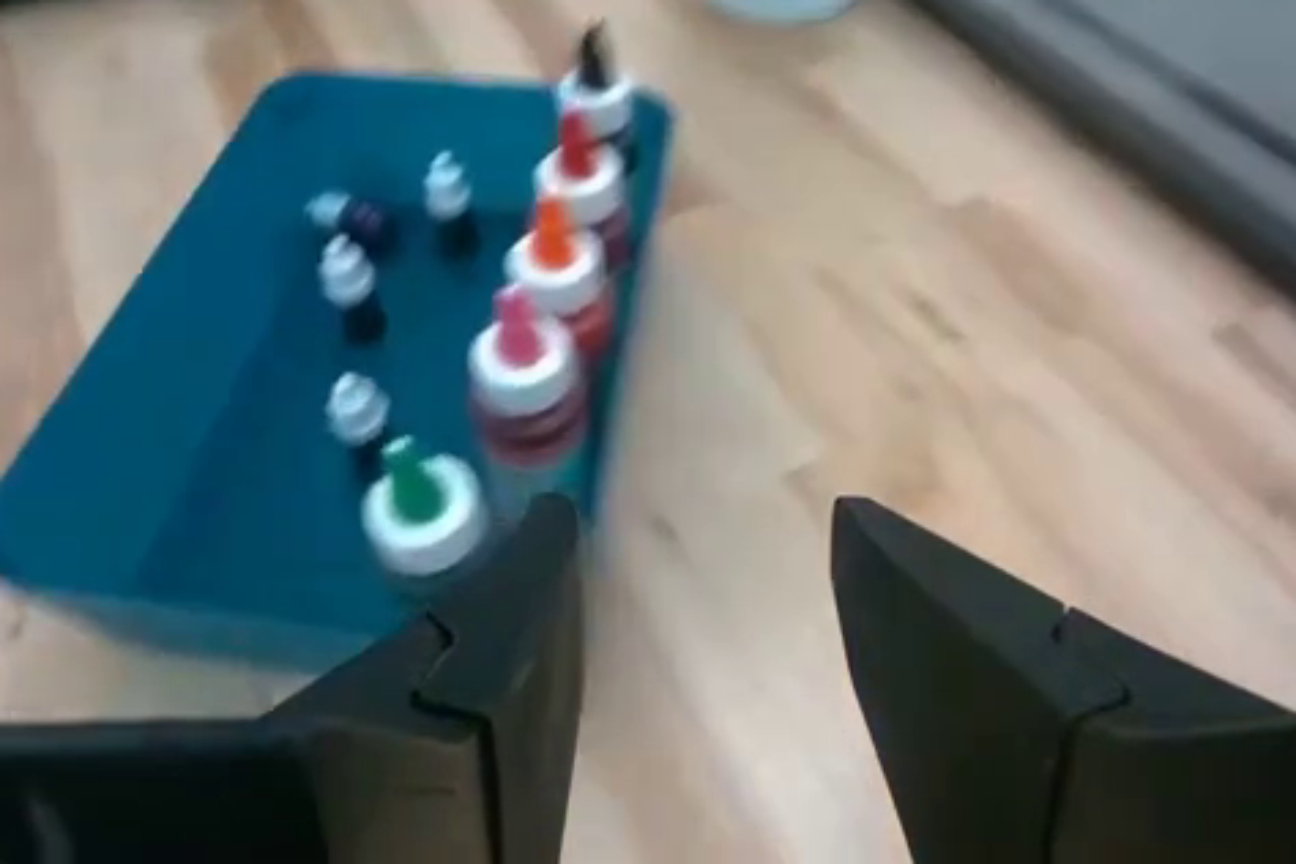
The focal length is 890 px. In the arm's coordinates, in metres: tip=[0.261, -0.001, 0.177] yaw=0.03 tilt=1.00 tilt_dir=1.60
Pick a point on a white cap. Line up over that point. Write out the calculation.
White cap: pixel (345, 272)
Spot straight below the gripper: (666, 835)
Gap right in the picture: about -0.126 m
Gap up in the picture: about 0.200 m
Picture right, in the arm's axes = (cos(yaw), sin(yaw)) = (cos(0.03), sin(0.03)) = (1.000, 0.030)
Picture up, in the arm's axes = (-sin(yaw), cos(yaw)) = (-0.030, 1.000)
Move = gap right * picture right + gap up * picture up = -0.126 * (1.000, 0.030) + 0.200 * (-0.030, 1.000) = (-0.132, 0.196) m
Target = tip + move = (0.261, -0.001) + (-0.132, 0.196) = (0.129, 0.195) m
Length of the move = sqrt((-0.132)^2 + 0.196^2) = 0.236 m
Lined up before moving (within 0.02 m)? 0.236 >= 0.02, so no
